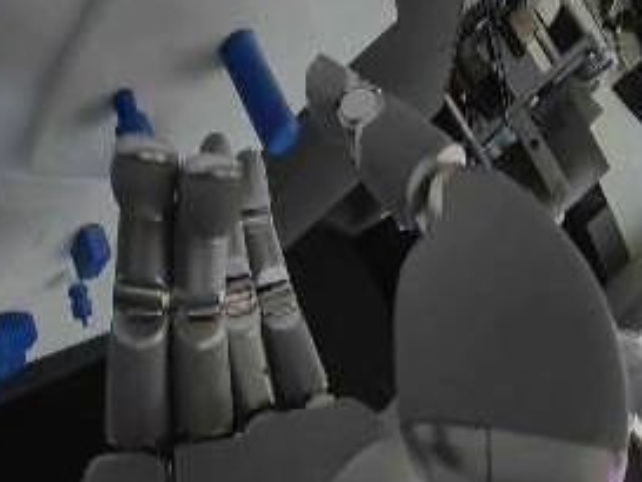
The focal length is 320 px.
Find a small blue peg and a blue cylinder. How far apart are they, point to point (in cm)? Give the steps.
Small blue peg: at (128, 111), depth: about 9.4 cm
Blue cylinder: at (259, 90), depth: about 11.3 cm
Gap across the image: about 4.5 cm
Depth gap = 11.3 - 9.4 = 1.9 cm
Straight-line distance = sqrt(gap across the image^2 + depth gap^2) = sqrt(4.5^2 + 1.9^2) = 4.9 cm
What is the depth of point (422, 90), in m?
0.39
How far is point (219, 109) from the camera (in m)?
0.15
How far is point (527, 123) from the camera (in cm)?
102.5
